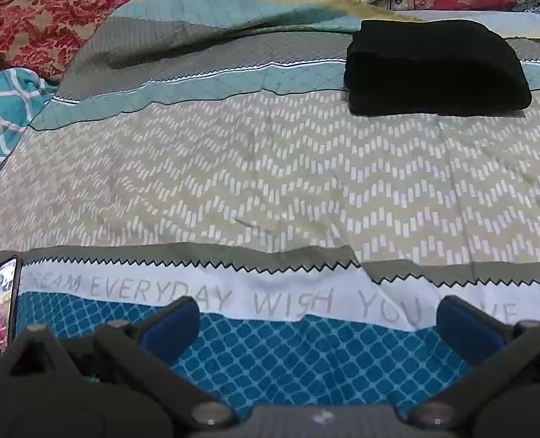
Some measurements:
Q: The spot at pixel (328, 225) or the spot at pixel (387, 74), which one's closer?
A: Going with the spot at pixel (328, 225).
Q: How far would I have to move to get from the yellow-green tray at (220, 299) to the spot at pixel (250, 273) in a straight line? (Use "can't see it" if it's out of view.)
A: can't see it
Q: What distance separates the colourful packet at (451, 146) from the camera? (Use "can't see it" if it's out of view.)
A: can't see it
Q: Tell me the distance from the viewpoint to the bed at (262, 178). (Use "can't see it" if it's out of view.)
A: Approximately 372 mm.
